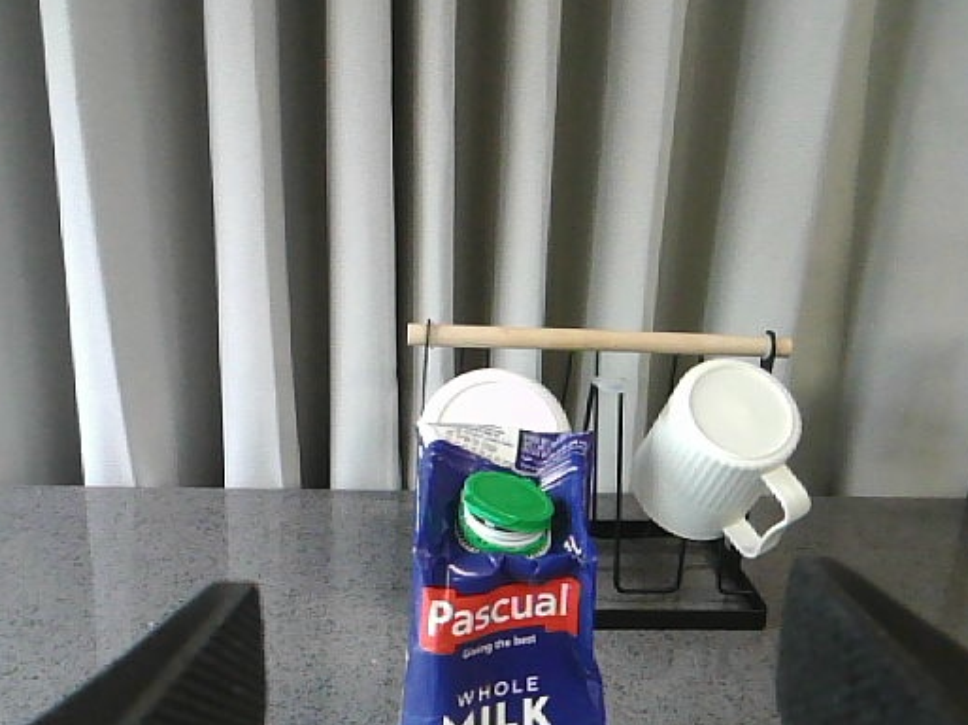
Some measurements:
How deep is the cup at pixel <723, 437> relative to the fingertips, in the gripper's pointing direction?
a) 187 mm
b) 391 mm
b)
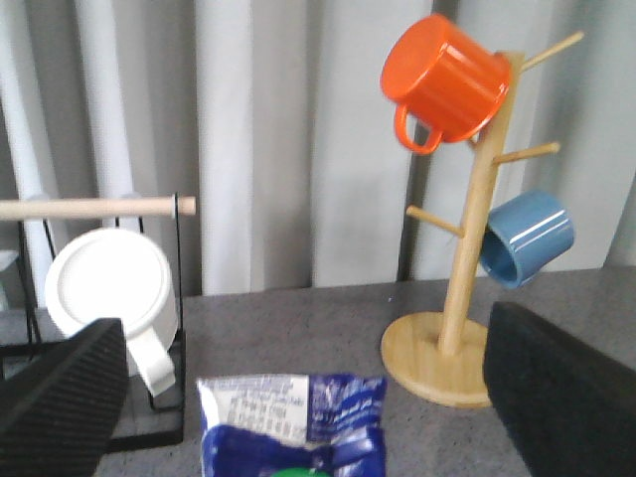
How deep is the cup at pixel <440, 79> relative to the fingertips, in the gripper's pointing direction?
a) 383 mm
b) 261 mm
b)
